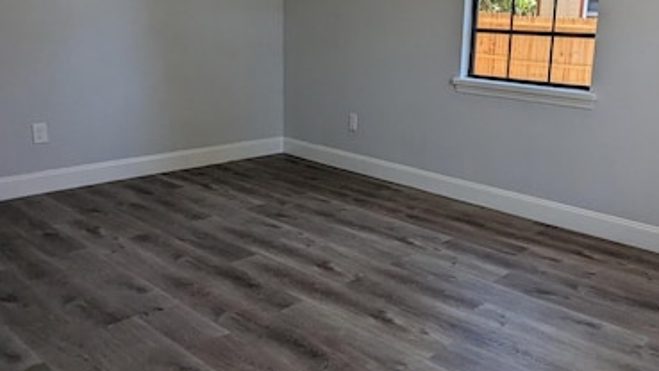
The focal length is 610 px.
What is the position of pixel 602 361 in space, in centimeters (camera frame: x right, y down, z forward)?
(97, 63, 211)

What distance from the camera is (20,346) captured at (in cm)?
233

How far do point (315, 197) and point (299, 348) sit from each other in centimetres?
186

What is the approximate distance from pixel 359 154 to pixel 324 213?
1.01 m

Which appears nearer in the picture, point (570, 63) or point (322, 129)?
point (570, 63)

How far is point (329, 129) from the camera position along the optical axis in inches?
190

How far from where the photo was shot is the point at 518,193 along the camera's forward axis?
3.66 meters

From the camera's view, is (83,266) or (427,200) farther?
(427,200)

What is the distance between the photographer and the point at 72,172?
165 inches

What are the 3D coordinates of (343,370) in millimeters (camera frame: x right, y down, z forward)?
(56, 624, 2127)

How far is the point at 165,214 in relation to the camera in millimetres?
3698

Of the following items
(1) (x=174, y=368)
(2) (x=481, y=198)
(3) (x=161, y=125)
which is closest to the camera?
(1) (x=174, y=368)

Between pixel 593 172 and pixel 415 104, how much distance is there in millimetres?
1345

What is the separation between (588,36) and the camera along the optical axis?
3.18m

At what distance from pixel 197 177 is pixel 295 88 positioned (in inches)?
44.0

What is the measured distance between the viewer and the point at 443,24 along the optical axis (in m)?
3.83

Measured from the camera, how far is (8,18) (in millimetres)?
3749

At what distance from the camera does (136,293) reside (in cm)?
272

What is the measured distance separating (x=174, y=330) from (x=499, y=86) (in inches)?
89.8

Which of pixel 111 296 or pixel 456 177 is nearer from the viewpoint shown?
pixel 111 296

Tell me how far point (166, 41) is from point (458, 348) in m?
3.16

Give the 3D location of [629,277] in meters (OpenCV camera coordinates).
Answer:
(1.43, 0.44, 2.78)

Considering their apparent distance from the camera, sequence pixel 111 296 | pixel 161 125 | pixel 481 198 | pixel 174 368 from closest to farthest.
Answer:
1. pixel 174 368
2. pixel 111 296
3. pixel 481 198
4. pixel 161 125
